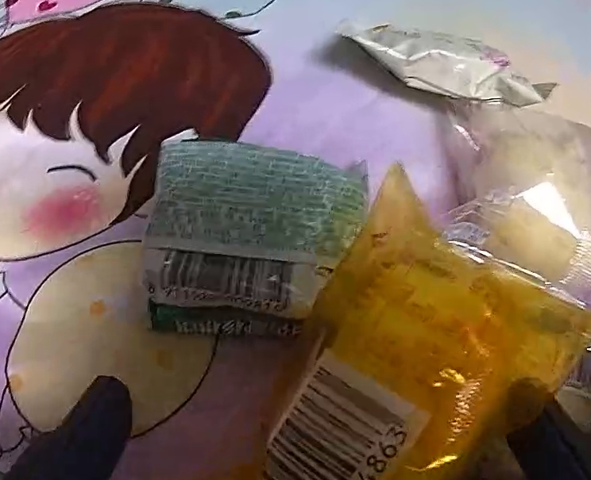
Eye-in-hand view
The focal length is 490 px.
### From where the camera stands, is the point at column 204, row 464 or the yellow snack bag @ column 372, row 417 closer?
The yellow snack bag @ column 372, row 417

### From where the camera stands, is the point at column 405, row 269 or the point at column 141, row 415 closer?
The point at column 405, row 269

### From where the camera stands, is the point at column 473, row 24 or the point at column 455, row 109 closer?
The point at column 455, row 109

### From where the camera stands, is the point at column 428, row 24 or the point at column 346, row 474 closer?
The point at column 346, row 474

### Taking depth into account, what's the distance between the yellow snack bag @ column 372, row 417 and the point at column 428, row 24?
Roughly 21.0 cm

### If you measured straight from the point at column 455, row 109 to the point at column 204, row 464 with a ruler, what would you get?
Roughly 15.7 cm

